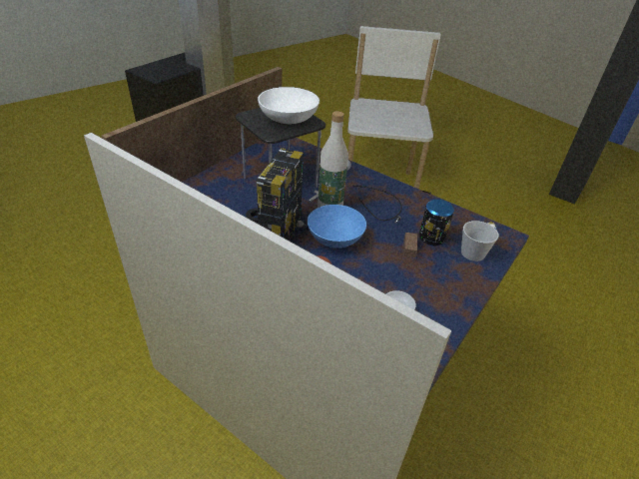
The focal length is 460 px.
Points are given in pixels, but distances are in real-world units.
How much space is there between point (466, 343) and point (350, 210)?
985 mm

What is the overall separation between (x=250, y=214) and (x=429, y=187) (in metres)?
1.781

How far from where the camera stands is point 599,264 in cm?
237.6

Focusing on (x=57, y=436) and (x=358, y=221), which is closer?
(x=358, y=221)

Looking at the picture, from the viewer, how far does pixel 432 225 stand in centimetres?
123.5

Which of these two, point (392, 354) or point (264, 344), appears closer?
point (392, 354)

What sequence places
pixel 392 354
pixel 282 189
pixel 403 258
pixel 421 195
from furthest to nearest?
pixel 421 195, pixel 403 258, pixel 282 189, pixel 392 354

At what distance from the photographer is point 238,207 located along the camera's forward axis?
136.8 centimetres

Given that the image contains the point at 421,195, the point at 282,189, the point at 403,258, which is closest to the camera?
the point at 282,189

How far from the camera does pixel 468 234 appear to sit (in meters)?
1.264

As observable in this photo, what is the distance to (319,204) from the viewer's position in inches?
53.29

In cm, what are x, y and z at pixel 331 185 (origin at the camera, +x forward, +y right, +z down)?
(129.1, 3.5, -15.1)

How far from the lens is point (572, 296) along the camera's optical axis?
2190mm

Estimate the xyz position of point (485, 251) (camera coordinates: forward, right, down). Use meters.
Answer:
(1.215, 0.435, 0.033)

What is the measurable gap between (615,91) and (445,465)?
204.0cm

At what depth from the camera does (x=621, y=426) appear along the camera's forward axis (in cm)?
169.5

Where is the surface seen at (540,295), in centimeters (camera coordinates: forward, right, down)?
(218.4, 104.0, 26.5)

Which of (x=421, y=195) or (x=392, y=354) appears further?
(x=421, y=195)

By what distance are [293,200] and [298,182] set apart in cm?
5.0

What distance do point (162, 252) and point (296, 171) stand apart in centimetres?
40.8

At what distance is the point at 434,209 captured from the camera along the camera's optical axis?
1.225 metres

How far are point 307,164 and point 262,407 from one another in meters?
0.785

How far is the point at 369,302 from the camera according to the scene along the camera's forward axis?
794mm
